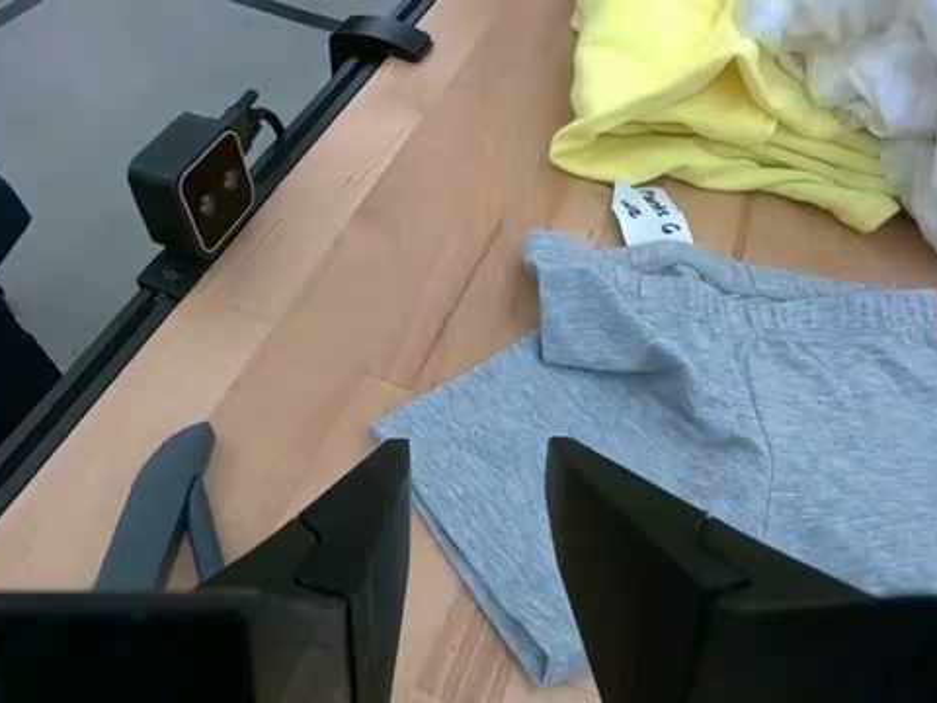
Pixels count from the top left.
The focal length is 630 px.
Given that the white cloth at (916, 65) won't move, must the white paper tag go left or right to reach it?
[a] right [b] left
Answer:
a
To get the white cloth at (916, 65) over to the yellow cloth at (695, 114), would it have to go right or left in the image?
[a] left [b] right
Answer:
a
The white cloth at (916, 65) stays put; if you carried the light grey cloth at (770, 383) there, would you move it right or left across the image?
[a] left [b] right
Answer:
b
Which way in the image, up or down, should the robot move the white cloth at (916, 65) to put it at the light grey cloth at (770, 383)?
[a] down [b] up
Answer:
a
